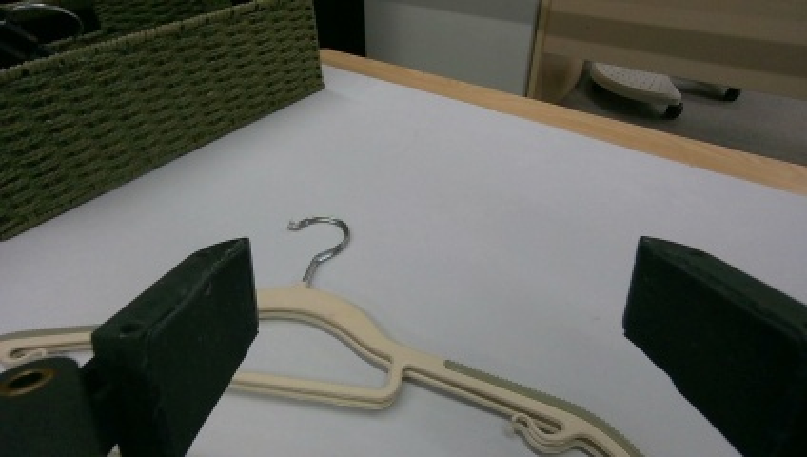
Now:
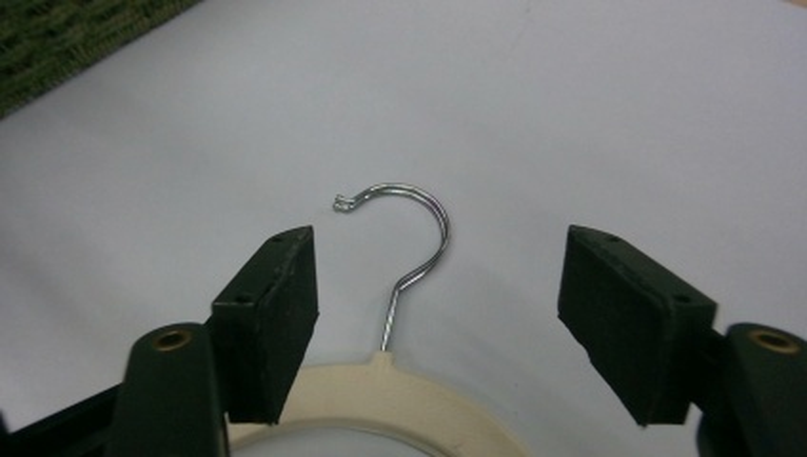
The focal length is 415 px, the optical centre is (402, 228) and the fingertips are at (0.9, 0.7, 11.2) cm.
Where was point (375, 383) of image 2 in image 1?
[295, 294]
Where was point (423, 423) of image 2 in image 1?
[316, 307]
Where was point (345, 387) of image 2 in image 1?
[280, 293]
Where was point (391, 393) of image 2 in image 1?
[302, 297]
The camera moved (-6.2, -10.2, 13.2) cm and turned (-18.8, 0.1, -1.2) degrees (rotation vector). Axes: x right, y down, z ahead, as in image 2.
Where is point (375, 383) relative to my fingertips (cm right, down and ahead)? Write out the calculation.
In image 1: (295, 294)
Lens distortion: small
Without the rotation = (295, 294) rotated by (18.8, -0.1, 1.2) degrees = (294, 154)
Shift in y = 154 - 383 = -229 px
Pixels from centre = 154 - 228 = -74 px
Depth = (focal length * move down - pixels from centre * move ahead) / shift = (415 * (-10.2) - (-74) * 13.2) / (-229) = (-4233 - (-976.8)) / (-229) = -3256.2 / (-229) = 14.2 cm
Right of the camera = (x - centre x) * depth / focal length = (375 - 402) * 14.2 / 415 = -0.9 cm
Down from the camera = (y - centre y) * depth / focal length = (383 - 228) * 14.2 / 415 = 5.3 cm
From the fingertips = (right, down, depth) - fingertips = (-0.9, 5.3, 14.2) - (0.9, 0.7, 11.2) = (-1.8, 4.6, 3.0) cm
Is that point where the fingertips would close? no
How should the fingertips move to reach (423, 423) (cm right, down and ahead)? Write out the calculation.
In image 1: (316, 307)
Lens distortion: small
Without the rotation = (316, 307) rotated by (18.8, -0.1, 1.2) degrees = (316, 168)
Shift in y = 168 - 423 = -255 px
Pixels from centre = 168 - 228 = -60 px
Depth = (focal length * move down - pixels from centre * move ahead) / shift = (415 * (-10.2) - (-60) * 13.2) / (-255) = (-4233 - (-792)) / (-255) = -3441 / (-255) = 13.5 cm
Right of the camera = (x - centre x) * depth / focal length = (423 - 402) * 13.5 / 415 = 0.7 cm
Down from the camera = (y - centre y) * depth / focal length = (423 - 228) * 13.5 / 415 = 6.3 cm
From the fingertips = (right, down, depth) - fingertips = (0.7, 6.3, 13.5) - (0.9, 0.7, 11.2) = (-0.2, 5.6, 2.3) cm
Is that point where the fingertips would close? no
